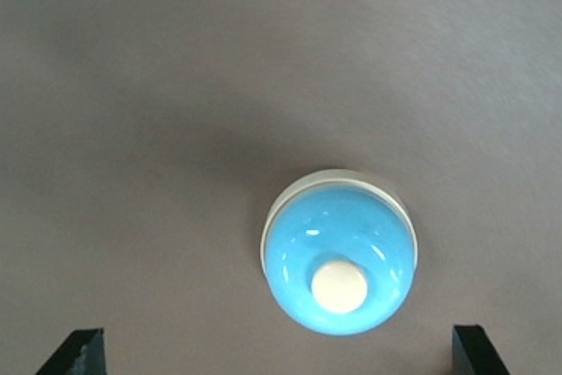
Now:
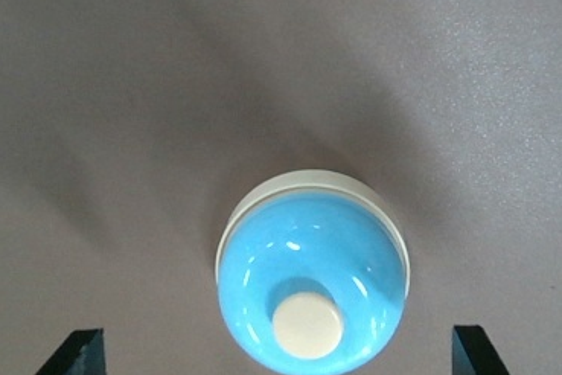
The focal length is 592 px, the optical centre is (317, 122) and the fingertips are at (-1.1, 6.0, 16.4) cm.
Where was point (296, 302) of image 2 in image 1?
[325, 272]
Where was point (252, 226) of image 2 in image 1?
[279, 229]
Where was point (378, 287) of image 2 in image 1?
[387, 244]
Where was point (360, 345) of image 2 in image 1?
[388, 290]
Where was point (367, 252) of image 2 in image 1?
[372, 220]
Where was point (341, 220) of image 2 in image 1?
[345, 202]
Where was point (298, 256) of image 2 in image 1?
[318, 238]
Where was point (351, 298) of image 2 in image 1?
[367, 257]
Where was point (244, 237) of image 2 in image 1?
[276, 238]
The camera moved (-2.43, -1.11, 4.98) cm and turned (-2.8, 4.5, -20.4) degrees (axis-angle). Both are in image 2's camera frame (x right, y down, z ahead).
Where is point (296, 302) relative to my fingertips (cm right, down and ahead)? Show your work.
Same point in image 1: (325, 272)
Lens distortion: small
Corrected for the turn = (325, 272) rotated by (2.8, -4.5, 20.4) degrees = (232, 228)
Parallax in y = 228 - 302 = -74 px
Pixels from centre = 228 - 122 = 106 px
Depth = (focal length · move down - pixels from centre · move ahead) / parallax = (592 · (-1.11) - 106 · 4.98) / (-74) = (-657.12 - 527.88) / (-74) = -1185 / (-74) = 16.0 cm
Right of the camera = (x - centre x) · depth / focal length = (296 - 317) · 16.0 / 592 = -0.6 cm
Down from the camera = (y - centre y) · depth / focal length = (302 - 122) · 16.0 / 592 = 4.9 cm
Offset = (right, down, depth) - fingertips = (-0.6, 4.9, 16.0) - (-1.1, 6.0, 16.4) = (0.5, -1.1, -0.4) cm
If I closed now, would that point be between the fingertips? maybe
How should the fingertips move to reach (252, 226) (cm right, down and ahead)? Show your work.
Same point in image 1: (279, 229)
Lens distortion: small
Corrected for the turn = (279, 229) rotated by (2.8, -4.5, 20.4) degrees = (203, 173)
Parallax in y = 173 - 226 = -53 px
Pixels from centre = 173 - 122 = 51 px
Depth = (focal length · move down - pixels from centre · move ahead) / parallax = (592 · (-1.11) - 51 · 4.98) / (-53) = (-657.12 - 253.98) / (-53) = -911.1 / (-53) = 17.2 cm
Right of the camera = (x - centre x) · depth / focal length = (252 - 317) · 17.2 / 592 = -1.9 cm
Down from the camera = (y - centre y) · depth / focal length = (226 - 122) · 17.2 / 592 = 3.0 cm
Offset = (right, down, depth) - fingertips = (-1.9, 3.0, 17.2) - (-1.1, 6.0, 16.4) = (-0.8, -3.0, 0.8) cm
If I closed now, would that point be between the fingertips? no
